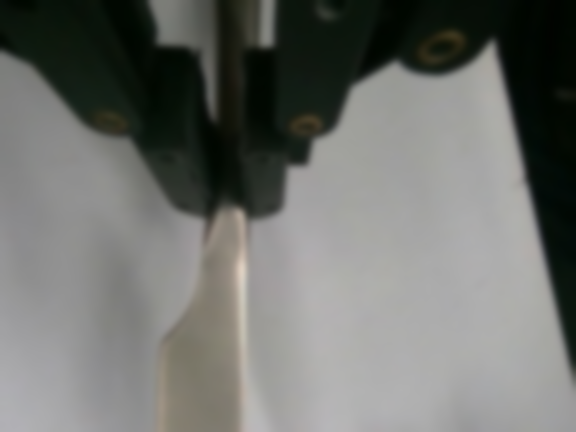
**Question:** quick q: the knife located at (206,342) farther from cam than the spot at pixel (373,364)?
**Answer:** No.

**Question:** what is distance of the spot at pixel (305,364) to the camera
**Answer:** 15.7 cm or so.

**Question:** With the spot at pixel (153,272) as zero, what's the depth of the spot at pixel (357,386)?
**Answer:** Looks like 2.5 cm.

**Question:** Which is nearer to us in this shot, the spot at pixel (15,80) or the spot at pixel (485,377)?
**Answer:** It's the spot at pixel (15,80).

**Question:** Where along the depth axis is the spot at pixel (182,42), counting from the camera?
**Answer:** The spot at pixel (182,42) sits about 10.8 cm away.

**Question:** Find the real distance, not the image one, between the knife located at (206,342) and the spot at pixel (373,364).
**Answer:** Straight line: 9.6 cm.

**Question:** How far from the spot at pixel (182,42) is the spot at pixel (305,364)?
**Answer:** Just about 12.4 cm.

